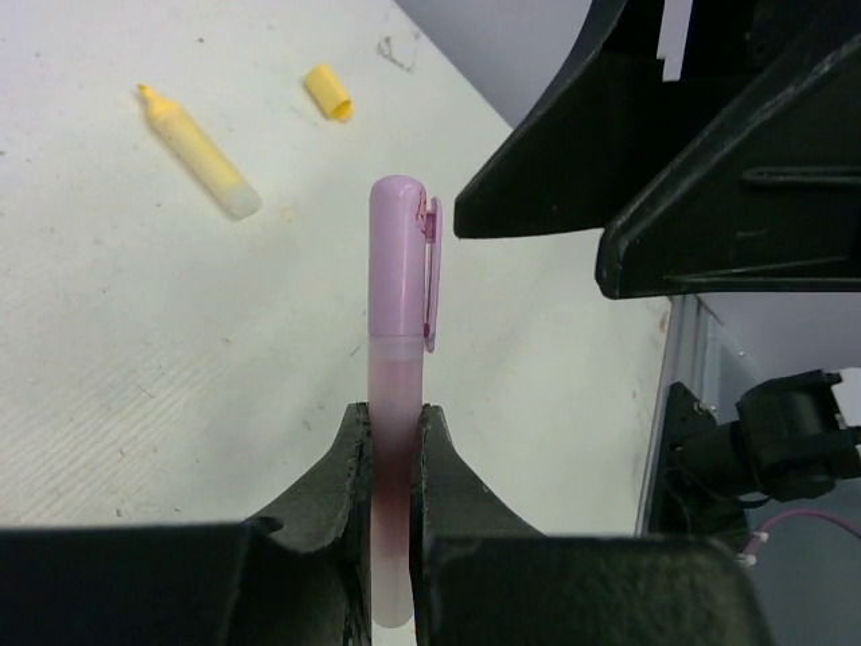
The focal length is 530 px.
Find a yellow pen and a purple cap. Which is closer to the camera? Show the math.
Yellow pen: pixel (168, 120), depth ≈ 32.3 cm
Purple cap: pixel (401, 269), depth ≈ 12.7 cm
Depths: 12.7 < 32.3
Answer: purple cap
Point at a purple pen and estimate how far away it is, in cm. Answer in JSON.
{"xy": [405, 228], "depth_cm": 12.6}
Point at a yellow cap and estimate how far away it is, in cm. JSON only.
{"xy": [327, 90], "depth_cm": 42.0}
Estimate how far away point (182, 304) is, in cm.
29.0
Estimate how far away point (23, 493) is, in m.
0.21
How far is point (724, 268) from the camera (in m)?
0.11
